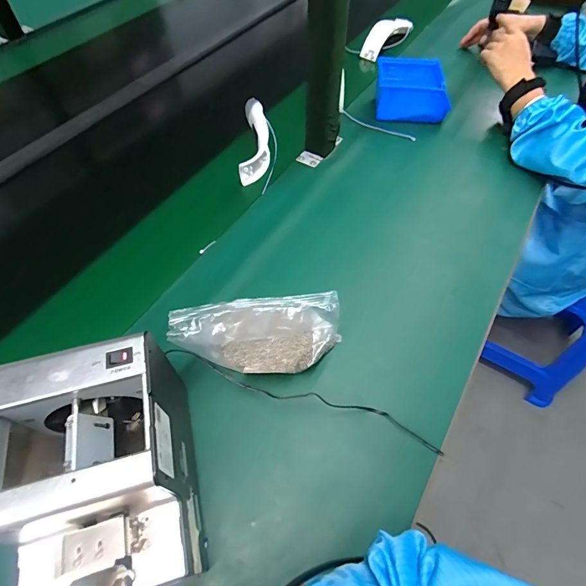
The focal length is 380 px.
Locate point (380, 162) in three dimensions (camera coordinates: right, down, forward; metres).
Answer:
(0.156, -0.231, 0.676)

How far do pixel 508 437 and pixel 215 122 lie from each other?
173.0 centimetres

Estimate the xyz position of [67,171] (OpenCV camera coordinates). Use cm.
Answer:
(-71.5, -38.7, 120.7)

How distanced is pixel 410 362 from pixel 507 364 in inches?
36.66

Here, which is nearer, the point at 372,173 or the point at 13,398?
the point at 13,398

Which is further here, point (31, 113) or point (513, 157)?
point (31, 113)

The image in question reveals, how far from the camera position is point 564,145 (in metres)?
0.607

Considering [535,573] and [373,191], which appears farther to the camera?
[535,573]

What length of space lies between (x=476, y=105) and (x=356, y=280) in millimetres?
521

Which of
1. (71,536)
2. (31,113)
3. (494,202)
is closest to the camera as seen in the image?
(71,536)

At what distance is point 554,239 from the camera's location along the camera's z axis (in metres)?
0.779

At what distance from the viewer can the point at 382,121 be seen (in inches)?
29.34

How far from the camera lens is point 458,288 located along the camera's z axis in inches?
20.83

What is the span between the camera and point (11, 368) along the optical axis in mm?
300

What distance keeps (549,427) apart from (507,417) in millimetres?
119

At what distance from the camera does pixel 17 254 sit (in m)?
1.219

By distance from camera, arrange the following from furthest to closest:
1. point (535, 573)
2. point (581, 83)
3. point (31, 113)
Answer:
point (31, 113), point (535, 573), point (581, 83)

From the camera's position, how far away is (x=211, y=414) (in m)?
0.422

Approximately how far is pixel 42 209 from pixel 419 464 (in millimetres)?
1301

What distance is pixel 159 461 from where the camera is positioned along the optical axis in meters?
0.276

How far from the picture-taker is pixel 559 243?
30.59 inches

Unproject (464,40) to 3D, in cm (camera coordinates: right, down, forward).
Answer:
(41.1, -60.3, 90.9)

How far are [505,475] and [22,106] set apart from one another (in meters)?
1.916
